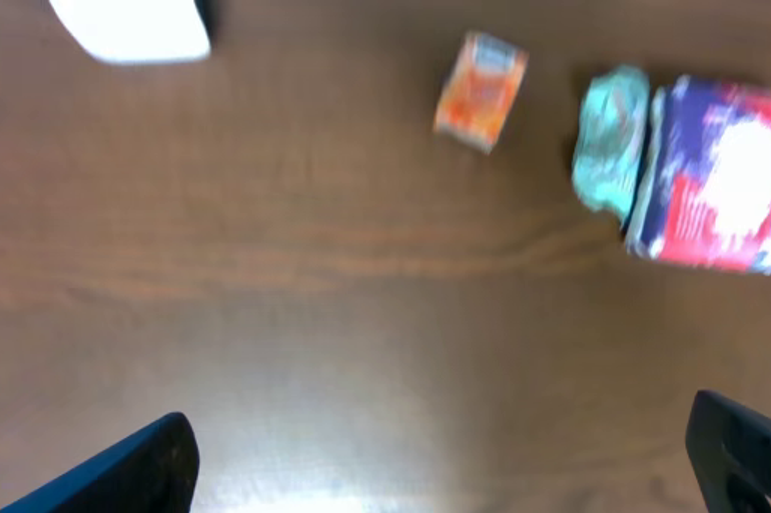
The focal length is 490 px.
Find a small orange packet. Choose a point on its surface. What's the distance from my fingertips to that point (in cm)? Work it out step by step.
Where the fingertips would meet: pixel (427, 446), depth ≈ 9.5 cm
Small orange packet: pixel (482, 87), depth ≈ 37.5 cm
Ahead = object depth − fingertip depth = 37.5 − 9.5 = 28.0 cm
Right of the fingertips ≈ 4.1 cm
Down from the fingertips ≈ -17.4 cm
Straight-line distance = √(ahead² + right² + down²) = √(28.0² + 4.1² + (-17.4)²) = 33.2 cm
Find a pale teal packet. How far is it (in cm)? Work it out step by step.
Pixel: (608, 150)
Edges: (578, 137), (640, 147)
Size in pixels = √((640 − 578)² + (147 − 137)²) = 63 px
Physical size ≈ 4.8 cm
Depth = focal length × physical size / size in pixels = 490 × 4.8 / 63 = 37.3 cm
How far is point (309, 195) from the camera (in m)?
0.385
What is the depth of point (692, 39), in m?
0.440
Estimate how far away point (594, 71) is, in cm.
42.5
